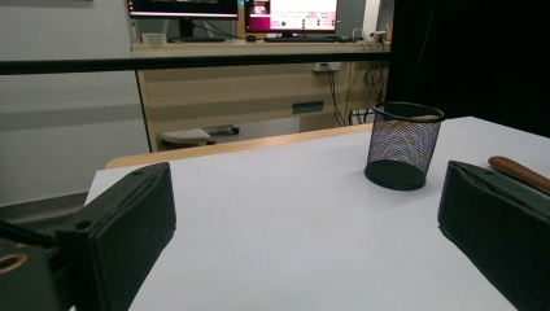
**If the image were rotated 180 degrees in its own plane, which side of the brush handle seen at column 518, row 171 would the cup seen at column 404, row 147 be on, right or left?**
Right.

**Rotate the picture 90 degrees clockwise. Does the cup seen at column 404, row 147 end up above or below the brush handle seen at column 518, row 171?**
Above.

